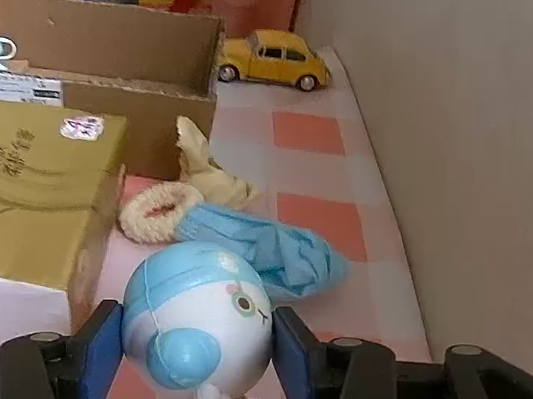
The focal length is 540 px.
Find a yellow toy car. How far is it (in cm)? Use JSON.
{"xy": [267, 55], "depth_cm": 47.3}
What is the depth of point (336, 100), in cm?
47.7
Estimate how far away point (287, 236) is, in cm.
26.0
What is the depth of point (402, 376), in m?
0.09
